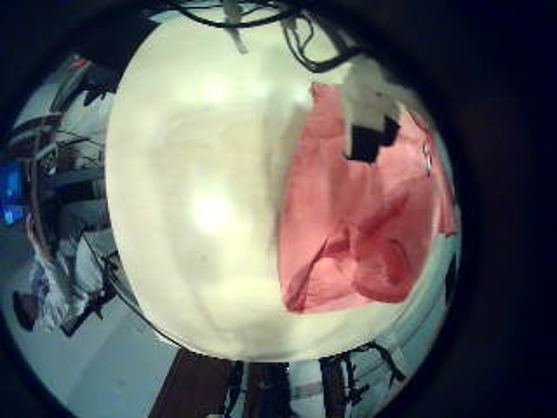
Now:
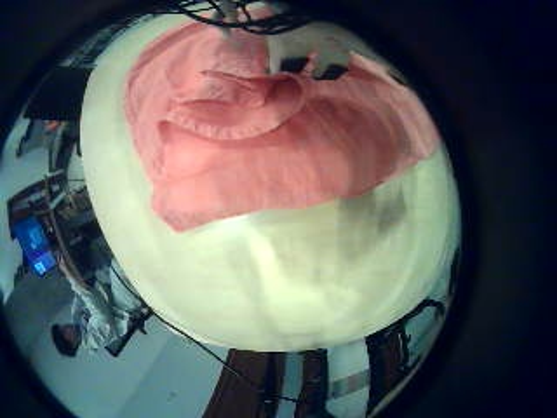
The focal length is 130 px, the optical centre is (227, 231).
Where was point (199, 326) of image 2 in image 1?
[203, 342]
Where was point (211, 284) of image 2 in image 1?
[249, 323]
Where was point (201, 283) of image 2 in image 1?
[240, 321]
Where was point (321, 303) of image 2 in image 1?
[309, 336]
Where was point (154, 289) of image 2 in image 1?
[171, 313]
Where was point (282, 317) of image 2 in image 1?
[282, 342]
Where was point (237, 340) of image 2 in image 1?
[232, 353]
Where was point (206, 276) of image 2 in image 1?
[249, 318]
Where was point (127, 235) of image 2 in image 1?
[171, 270]
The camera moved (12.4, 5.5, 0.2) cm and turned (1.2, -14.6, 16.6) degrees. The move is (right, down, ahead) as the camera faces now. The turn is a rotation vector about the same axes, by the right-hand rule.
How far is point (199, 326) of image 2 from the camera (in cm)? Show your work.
Same point in image 1: (203, 342)
Lens distortion: too large to triangulate
Estimated depth ~ 20.6 cm
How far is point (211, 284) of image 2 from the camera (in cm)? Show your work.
Same point in image 1: (249, 323)
Lens distortion: too large to triangulate
Estimated depth ~ 14.0 cm
